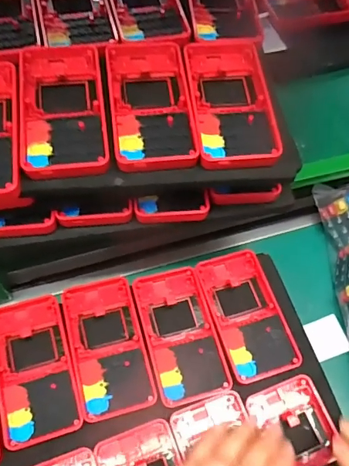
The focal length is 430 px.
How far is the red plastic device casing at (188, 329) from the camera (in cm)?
39.2
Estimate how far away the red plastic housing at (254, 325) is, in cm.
40.2
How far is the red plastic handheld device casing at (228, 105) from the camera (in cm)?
34.9
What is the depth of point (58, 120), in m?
0.33
